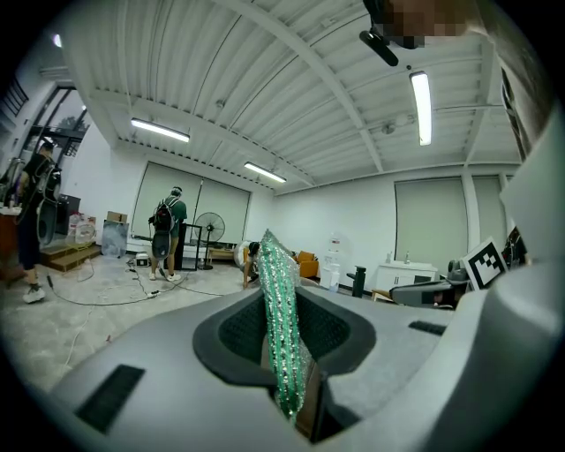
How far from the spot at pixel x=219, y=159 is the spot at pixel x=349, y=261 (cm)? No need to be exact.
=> 423 centimetres
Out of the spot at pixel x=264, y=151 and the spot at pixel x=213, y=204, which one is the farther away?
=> the spot at pixel x=213, y=204
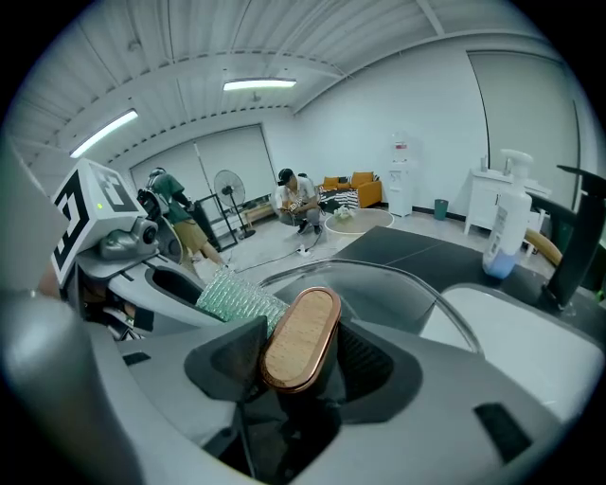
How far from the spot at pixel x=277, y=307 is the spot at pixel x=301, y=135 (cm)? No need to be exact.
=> 456 centimetres
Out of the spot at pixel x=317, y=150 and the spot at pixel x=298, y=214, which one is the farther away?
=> the spot at pixel x=317, y=150
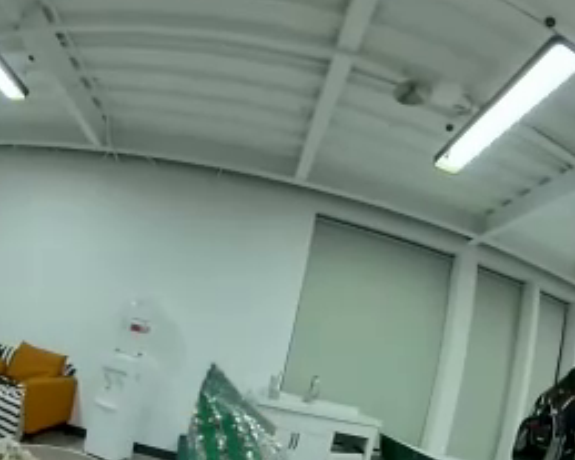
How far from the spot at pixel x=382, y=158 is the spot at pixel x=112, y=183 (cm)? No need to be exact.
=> 244 centimetres
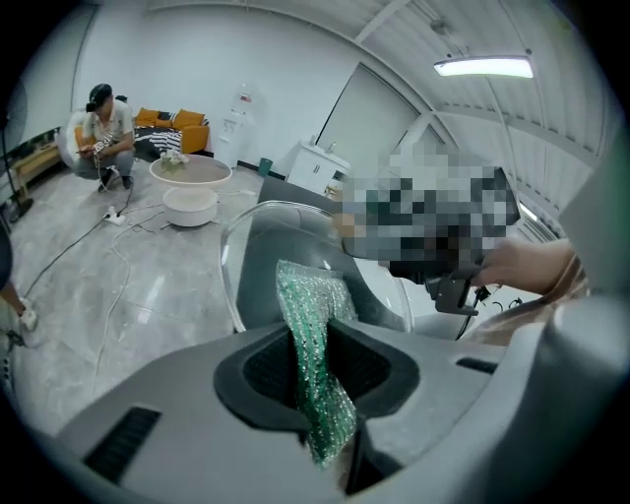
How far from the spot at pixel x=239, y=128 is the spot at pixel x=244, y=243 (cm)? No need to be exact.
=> 249 centimetres
